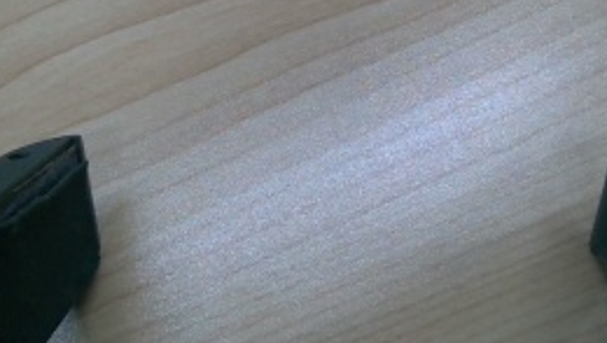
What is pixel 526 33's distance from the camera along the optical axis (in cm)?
13.5

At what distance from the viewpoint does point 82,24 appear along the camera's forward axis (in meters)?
0.139

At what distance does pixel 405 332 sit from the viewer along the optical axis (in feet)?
0.391

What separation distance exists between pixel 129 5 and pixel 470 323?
122mm

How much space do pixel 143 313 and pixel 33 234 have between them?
5.0cm

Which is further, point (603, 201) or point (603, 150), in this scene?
point (603, 150)

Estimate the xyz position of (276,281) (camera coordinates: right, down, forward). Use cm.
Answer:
(-0.6, 2.6, 12.2)

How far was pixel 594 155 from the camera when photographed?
127 millimetres

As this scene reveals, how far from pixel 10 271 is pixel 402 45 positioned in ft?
0.342

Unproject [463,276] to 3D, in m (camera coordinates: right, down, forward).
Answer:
(0.038, 0.025, 0.121)

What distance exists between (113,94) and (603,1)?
0.136 m

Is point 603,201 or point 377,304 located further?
point 377,304

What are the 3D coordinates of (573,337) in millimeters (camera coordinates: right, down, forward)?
(63, 39, 118)

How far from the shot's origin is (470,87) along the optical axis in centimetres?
13.2

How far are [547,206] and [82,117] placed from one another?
0.121 metres

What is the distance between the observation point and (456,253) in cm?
12.3

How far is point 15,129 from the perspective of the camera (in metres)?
0.133

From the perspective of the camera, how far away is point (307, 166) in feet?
0.421

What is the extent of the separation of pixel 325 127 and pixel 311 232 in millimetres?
27

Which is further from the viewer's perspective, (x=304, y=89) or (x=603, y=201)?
(x=304, y=89)

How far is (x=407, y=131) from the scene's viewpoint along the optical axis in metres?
0.130
